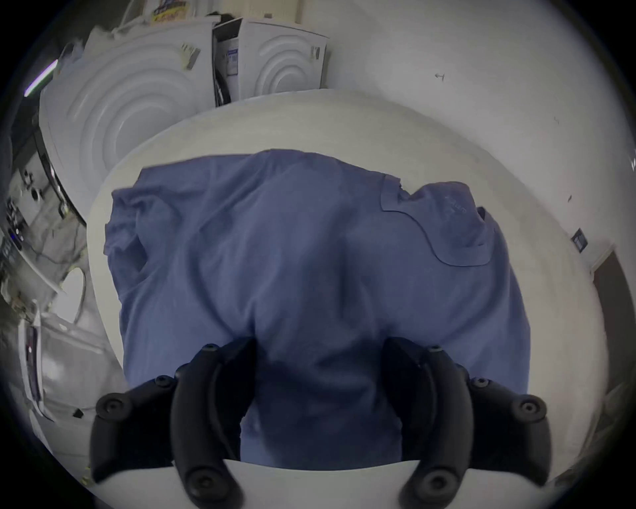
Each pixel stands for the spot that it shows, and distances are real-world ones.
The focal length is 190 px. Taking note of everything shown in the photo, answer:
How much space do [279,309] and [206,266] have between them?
7.6 cm

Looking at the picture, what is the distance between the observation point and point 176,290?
0.427ft

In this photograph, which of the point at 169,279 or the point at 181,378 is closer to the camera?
the point at 181,378

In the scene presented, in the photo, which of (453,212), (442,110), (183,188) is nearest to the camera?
(453,212)

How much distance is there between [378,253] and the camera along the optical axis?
5.99 inches

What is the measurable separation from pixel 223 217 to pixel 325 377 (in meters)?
0.17

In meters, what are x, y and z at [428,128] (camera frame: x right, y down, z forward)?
(0.313, -0.360, 0.396)

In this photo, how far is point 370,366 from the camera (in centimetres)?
11.7

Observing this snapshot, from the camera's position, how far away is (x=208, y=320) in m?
0.12

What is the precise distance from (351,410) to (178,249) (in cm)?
19.7

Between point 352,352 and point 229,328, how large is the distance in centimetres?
9.0

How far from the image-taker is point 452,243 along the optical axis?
0.528 ft

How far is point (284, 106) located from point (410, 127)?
0.975ft

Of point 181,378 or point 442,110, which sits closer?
point 181,378

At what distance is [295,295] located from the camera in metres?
0.13

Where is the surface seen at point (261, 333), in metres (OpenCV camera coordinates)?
(-0.040, 0.054, 0.120)

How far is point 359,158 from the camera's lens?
20.7 centimetres

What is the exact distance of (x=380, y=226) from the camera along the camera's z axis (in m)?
0.16

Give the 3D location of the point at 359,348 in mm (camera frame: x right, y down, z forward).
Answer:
(29, 66, 121)

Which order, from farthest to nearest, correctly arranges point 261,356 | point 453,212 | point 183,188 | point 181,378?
point 183,188 → point 453,212 → point 261,356 → point 181,378

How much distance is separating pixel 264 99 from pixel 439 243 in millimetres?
542

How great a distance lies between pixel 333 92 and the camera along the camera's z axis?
0.53m

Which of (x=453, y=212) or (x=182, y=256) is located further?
(x=453, y=212)
